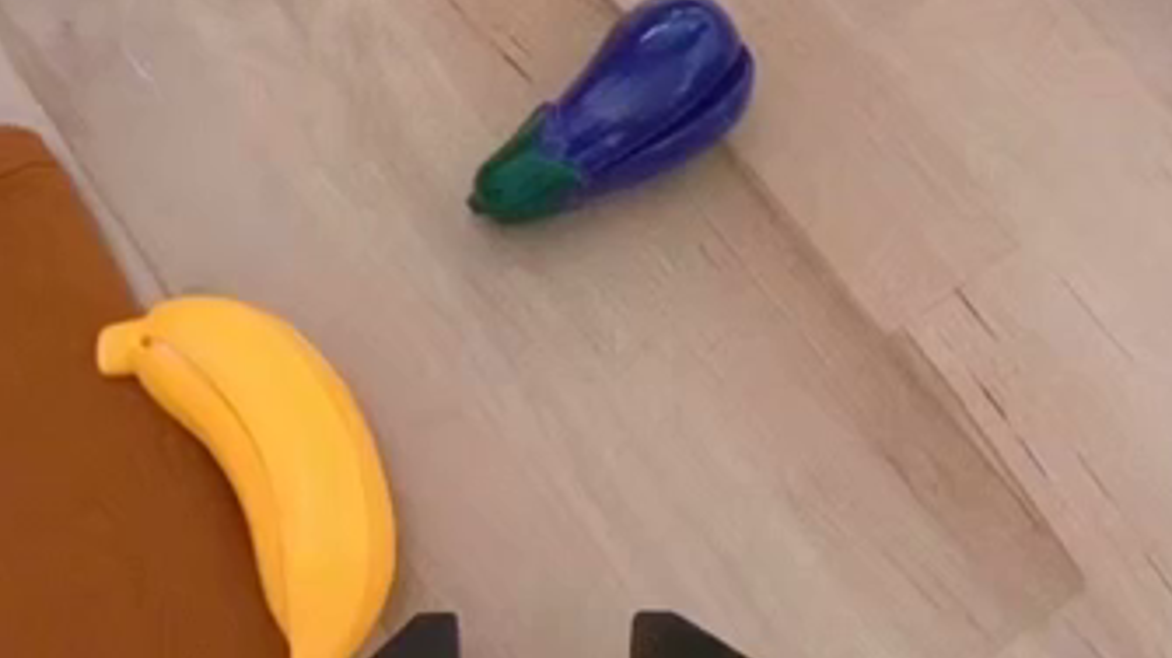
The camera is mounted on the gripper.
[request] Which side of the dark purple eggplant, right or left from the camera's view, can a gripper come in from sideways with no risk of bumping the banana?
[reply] right
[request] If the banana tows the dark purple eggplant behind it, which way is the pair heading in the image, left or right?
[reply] left
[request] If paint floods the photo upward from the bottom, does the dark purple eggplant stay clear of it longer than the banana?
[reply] yes
